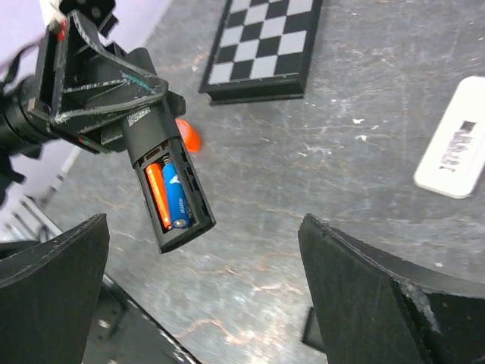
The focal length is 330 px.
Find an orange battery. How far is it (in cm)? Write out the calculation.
Location: (154, 170)
Edges: (152, 163), (162, 223)
Apparent size = sqrt((162 - 152)^2 + (223 - 163)^2) = 61 px
Real size: about 3.8 cm
Depth = focal length * real size / apparent size = 330 * 3.8 / 61 = 20.6 cm
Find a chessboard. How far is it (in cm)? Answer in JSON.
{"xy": [257, 70], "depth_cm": 46.8}
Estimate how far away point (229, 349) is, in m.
0.379
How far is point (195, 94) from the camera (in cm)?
56.9
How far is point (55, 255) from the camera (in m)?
0.097
